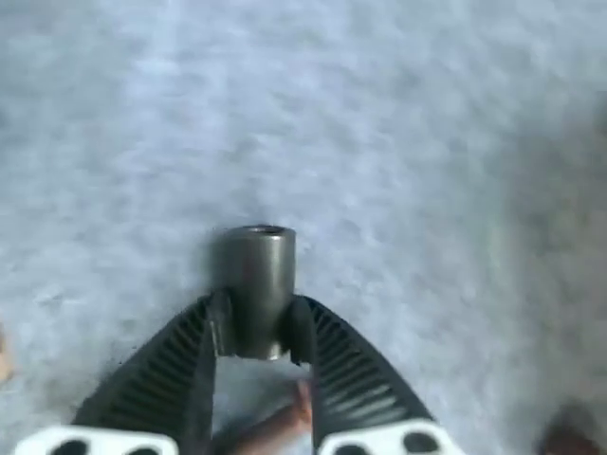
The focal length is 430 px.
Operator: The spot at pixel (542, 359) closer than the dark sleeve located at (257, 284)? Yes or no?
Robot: no
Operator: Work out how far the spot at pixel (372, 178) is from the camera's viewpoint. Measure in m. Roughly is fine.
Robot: 0.12 m or so.
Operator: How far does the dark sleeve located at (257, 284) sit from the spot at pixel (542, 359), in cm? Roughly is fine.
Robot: Somewhere around 10 cm.
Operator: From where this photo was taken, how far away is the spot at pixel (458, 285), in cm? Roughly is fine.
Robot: Around 13 cm.
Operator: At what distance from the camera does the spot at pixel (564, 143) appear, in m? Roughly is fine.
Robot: It's roughly 0.13 m from the lens.
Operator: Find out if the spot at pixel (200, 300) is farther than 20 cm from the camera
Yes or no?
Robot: no
